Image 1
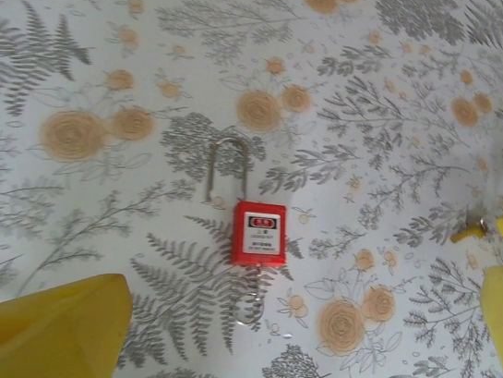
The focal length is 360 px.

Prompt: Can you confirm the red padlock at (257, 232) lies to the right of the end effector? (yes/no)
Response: No.

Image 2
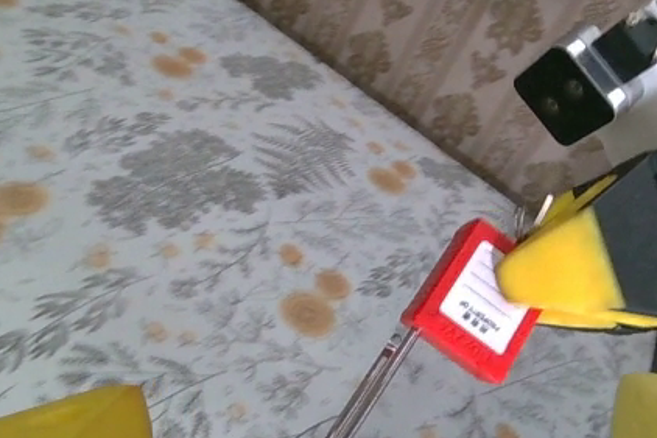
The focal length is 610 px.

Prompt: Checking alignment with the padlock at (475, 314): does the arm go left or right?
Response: Right.

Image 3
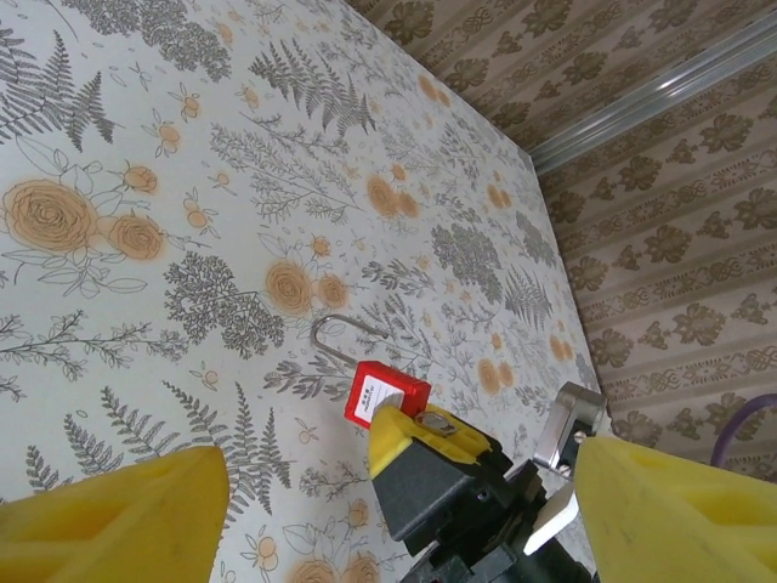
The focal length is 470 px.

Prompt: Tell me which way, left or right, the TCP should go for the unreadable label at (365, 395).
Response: Left.

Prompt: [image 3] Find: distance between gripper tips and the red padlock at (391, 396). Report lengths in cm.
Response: Approximately 19.1 centimeters.

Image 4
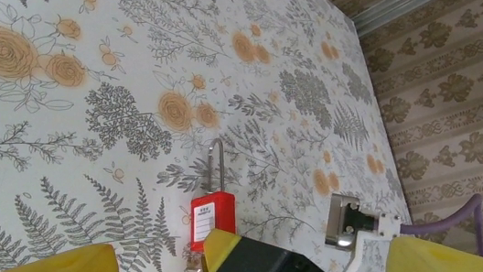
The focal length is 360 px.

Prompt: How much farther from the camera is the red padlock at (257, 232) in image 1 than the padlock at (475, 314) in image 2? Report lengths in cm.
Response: 6.0 centimeters.

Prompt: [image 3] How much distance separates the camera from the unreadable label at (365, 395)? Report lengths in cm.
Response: Approximately 29.2 centimeters.

